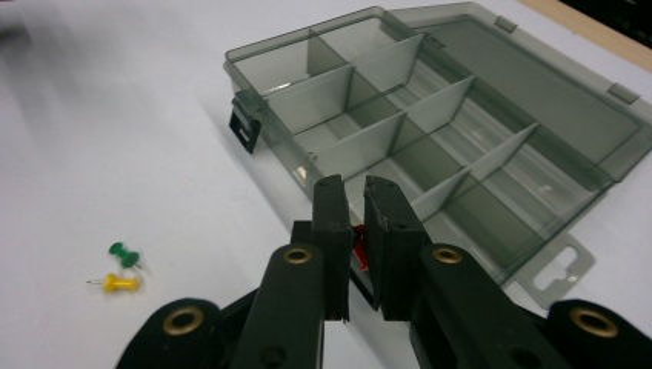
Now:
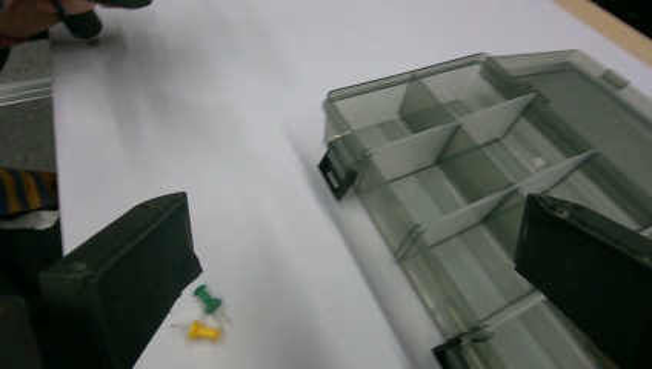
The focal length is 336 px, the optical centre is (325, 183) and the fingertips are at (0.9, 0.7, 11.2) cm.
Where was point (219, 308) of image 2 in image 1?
[138, 261]
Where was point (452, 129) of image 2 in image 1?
[348, 73]
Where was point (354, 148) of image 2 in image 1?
[253, 99]
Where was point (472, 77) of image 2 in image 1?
[374, 32]
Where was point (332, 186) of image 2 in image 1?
[244, 141]
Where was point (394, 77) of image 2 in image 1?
[290, 34]
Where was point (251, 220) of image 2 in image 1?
[167, 181]
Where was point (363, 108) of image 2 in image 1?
[269, 68]
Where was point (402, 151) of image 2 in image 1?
[301, 97]
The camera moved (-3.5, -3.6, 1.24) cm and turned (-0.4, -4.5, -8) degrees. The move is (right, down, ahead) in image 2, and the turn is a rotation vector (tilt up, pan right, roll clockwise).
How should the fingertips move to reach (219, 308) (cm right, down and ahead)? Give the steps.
Same point in image 1: (138, 261)
Lens distortion: small
Corrected for the turn = (138, 261) rotated by (0.4, 4.5, 8) degrees = (163, 232)
Parallax in y = 232 - 308 = -76 px
Pixels from centre = 232 - 183 = 49 px
Depth = (focal length * move down - pixels from centre * move ahead) / parallax = (336 * (-3.6) - 49 * 1.24) / (-76) = (-1209.6 - 60.76) / (-76) = -1270.36 / (-76) = 16.7 cm
Right of the camera = (x - centre x) * depth / focal length = (219 - 325) * 16.7 / 336 = -5.3 cm
Down from the camera = (y - centre y) * depth / focal length = (308 - 183) * 16.7 / 336 = 6.2 cm
From the fingertips = (right, down, depth) - fingertips = (-5.3, 6.2, 16.7) - (0.9, 0.7, 11.2) = (-6.2, 5.5, 5.5) cm
Is that point where the fingertips would close? no
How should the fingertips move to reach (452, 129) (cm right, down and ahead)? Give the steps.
Same point in image 1: (348, 73)
Lens distortion: small
Corrected for the turn = (348, 73) rotated by (0.4, 4.5, 8) degrees = (390, 75)
Parallax in x = 390 - 452 = -62 px
Pixels from centre = 390 - 325 = 65 px
Depth = (focal length * move right - pixels from centre * move ahead) / parallax = (336 * (-3.5) - 65 * 1.24) / (-62) = (-1176 - 80.6) / (-62) = -1256.6 / (-62) = 20.3 cm
Right of the camera = (x - centre x) * depth / focal length = (452 - 325) * 20.3 / 336 = 7.7 cm
Down from the camera = (y - centre y) * depth / focal length = (129 - 183) * 20.3 / 336 = -3.3 cm
From the fingertips = (right, down, depth) - fingertips = (7.7, -3.3, 20.3) - (0.9, 0.7, 11.2) = (6.8, -4.0, 9.1) cm
Is that point where the fingertips would close? no
